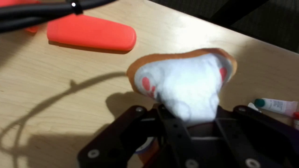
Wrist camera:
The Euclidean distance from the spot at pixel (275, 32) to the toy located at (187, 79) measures 116.9 centimeters.
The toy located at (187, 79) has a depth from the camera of 12.5 centimeters.
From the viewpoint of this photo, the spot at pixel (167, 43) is 25.7 centimeters away.
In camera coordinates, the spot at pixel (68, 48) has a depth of 24.8 centimeters.
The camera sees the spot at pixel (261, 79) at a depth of 26.4 centimeters.
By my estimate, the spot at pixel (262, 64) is 26.4 centimeters from the camera.
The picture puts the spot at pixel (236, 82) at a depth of 26.2 centimeters.
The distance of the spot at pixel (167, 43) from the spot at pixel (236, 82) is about 12.1 centimeters.
